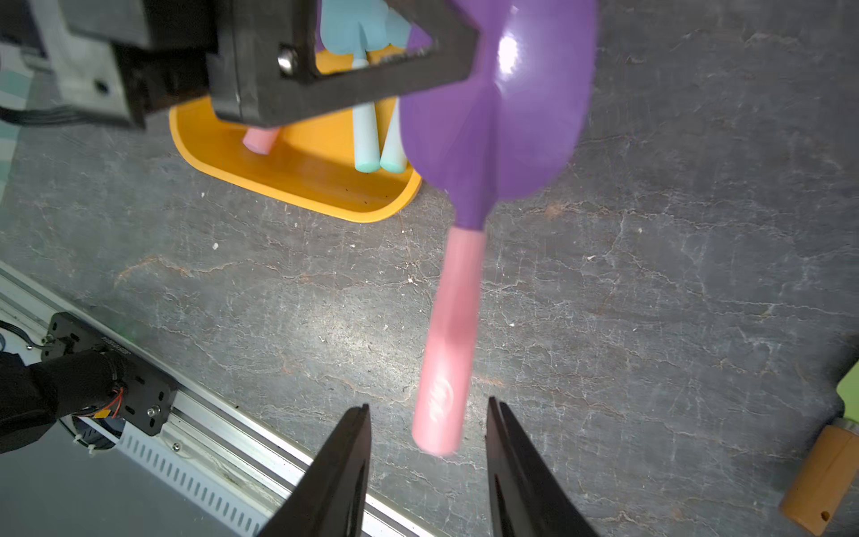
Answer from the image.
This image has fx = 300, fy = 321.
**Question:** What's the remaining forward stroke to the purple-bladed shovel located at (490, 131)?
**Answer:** About 0.071 m along the axis.

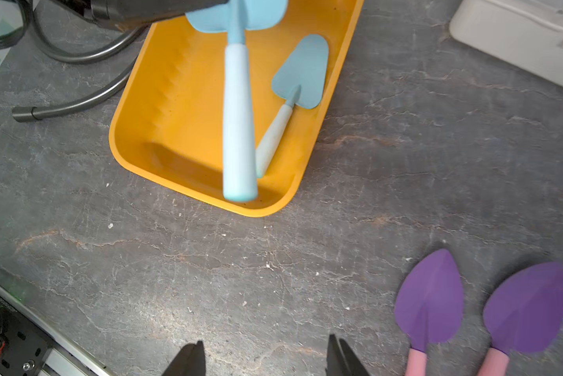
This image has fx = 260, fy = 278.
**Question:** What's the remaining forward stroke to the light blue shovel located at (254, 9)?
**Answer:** About 0.171 m along the axis.

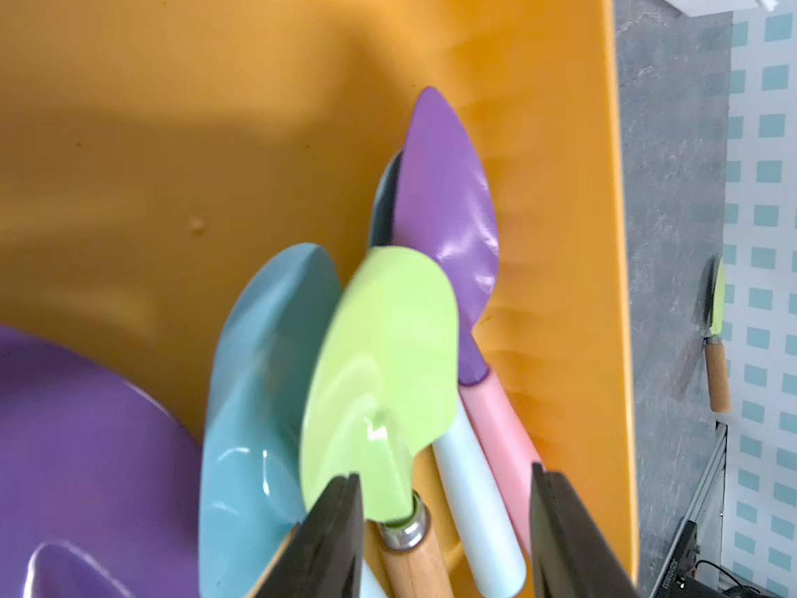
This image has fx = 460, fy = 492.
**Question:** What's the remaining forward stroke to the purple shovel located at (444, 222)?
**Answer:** About 0.083 m along the axis.

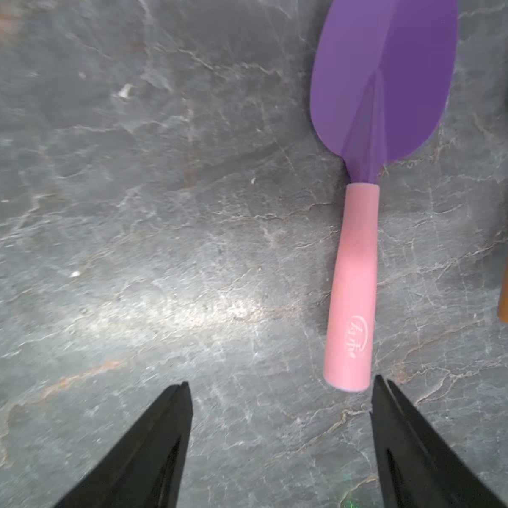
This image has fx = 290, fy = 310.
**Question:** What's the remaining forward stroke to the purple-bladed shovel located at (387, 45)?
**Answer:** About 0.104 m along the axis.

